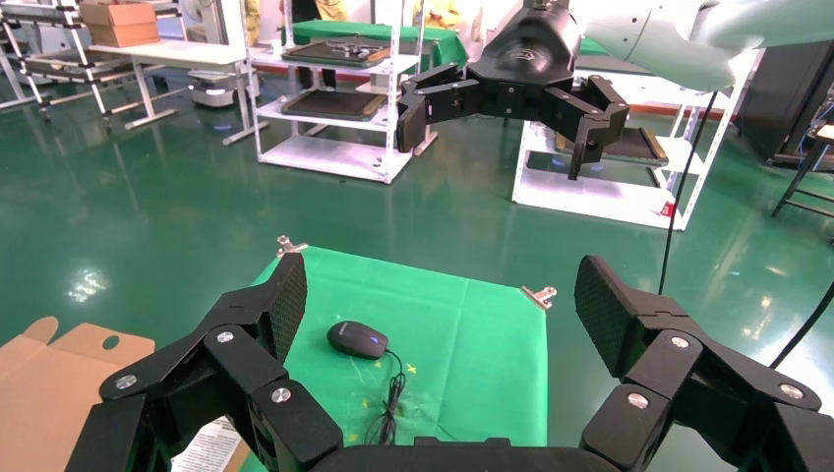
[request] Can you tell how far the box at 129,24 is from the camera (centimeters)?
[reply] Roughly 285.4 centimeters from the viewpoint.
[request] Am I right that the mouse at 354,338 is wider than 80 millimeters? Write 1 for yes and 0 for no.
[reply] 0
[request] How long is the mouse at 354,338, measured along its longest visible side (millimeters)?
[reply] I'd put the mouse at 354,338 at 101 millimeters.
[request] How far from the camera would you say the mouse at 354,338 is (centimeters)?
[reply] I'd estimate 71.3 centimeters.
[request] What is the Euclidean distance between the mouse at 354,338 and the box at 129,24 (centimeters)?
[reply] About 325.6 centimeters.
